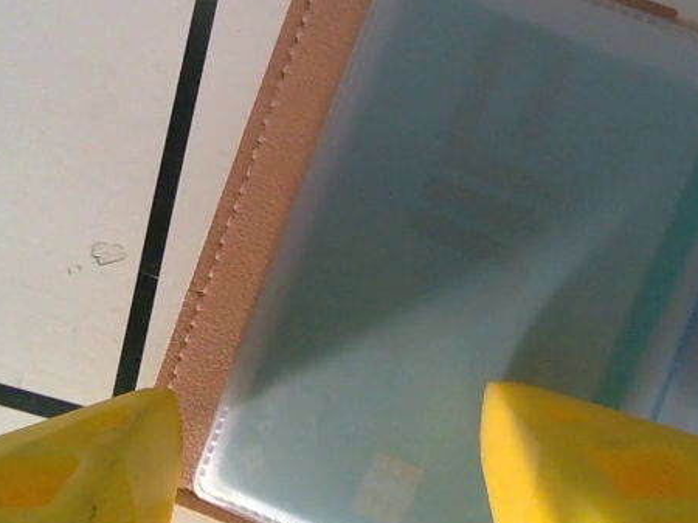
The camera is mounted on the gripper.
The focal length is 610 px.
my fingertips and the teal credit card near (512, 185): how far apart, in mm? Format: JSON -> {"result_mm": 45}
